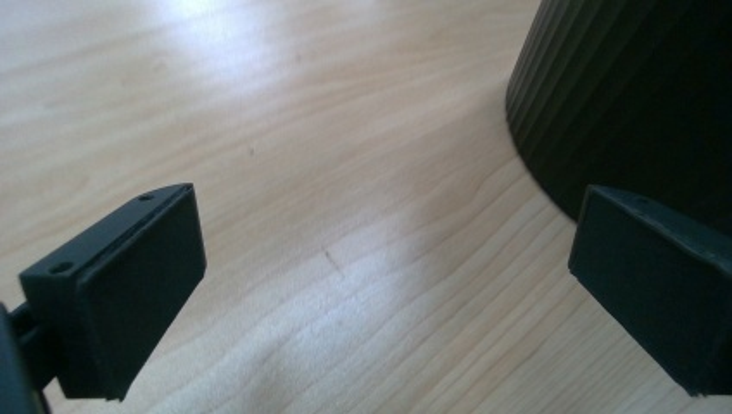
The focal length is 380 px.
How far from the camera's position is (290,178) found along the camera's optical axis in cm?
18.7

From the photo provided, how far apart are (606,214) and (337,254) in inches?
4.35

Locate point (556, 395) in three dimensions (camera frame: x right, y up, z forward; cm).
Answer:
(7.3, -7.2, 14.2)

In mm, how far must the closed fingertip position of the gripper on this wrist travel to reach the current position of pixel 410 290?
68

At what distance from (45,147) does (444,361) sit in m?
0.22

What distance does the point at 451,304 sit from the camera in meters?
0.16

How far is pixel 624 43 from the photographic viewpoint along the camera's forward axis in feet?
0.43

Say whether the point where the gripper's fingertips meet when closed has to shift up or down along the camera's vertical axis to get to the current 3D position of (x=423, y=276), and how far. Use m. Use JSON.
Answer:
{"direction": "down", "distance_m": 0.035}

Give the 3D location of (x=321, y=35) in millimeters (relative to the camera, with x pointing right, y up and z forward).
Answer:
(-29, 115, 250)

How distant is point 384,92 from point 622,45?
123 mm

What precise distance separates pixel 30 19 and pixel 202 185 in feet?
0.61

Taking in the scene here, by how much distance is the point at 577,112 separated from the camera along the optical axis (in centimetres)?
15.8

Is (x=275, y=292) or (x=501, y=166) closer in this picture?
(x=275, y=292)

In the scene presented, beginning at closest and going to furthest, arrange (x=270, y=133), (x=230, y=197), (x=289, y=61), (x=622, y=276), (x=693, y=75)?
(x=622, y=276)
(x=693, y=75)
(x=230, y=197)
(x=270, y=133)
(x=289, y=61)

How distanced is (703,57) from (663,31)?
1.4 cm

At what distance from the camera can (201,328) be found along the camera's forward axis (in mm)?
147

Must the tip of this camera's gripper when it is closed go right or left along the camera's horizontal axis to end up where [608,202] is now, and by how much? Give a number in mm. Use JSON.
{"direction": "right", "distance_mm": 47}

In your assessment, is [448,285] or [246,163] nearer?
[448,285]

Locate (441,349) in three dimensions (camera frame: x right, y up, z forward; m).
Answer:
(0.030, -0.057, 0.149)

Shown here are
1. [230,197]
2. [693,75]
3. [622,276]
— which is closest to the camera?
[622,276]

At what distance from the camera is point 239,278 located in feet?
0.52

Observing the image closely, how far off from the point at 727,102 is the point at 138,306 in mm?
162

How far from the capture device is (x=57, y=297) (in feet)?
0.18

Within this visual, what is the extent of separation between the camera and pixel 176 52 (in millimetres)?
233

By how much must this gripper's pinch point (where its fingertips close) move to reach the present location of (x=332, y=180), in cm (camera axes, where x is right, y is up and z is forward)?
(-2.1, 0.9, 8.1)

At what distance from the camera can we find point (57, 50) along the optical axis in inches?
8.95

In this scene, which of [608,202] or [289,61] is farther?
[289,61]
